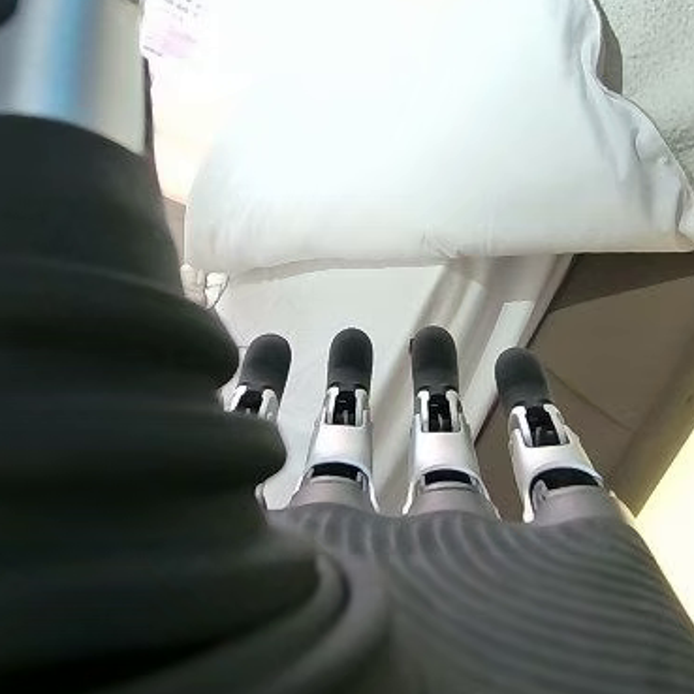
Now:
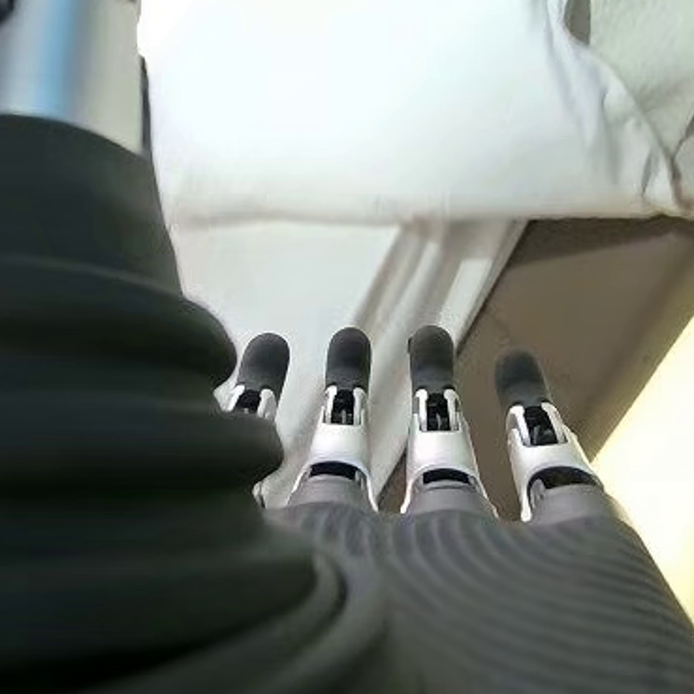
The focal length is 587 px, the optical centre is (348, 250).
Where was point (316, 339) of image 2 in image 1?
hidden
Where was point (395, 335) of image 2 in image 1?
hidden
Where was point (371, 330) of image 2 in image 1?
hidden
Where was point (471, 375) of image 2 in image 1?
hidden
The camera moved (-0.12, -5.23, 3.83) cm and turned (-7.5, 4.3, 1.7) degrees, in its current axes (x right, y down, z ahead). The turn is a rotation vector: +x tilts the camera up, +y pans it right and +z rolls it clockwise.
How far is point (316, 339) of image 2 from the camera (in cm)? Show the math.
Same point in image 1: hidden, so can't triangulate
Depth by eye ~ 73.0 cm
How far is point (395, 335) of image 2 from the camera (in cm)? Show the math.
Same point in image 1: hidden, so can't triangulate
Depth by eye ~ 70.7 cm
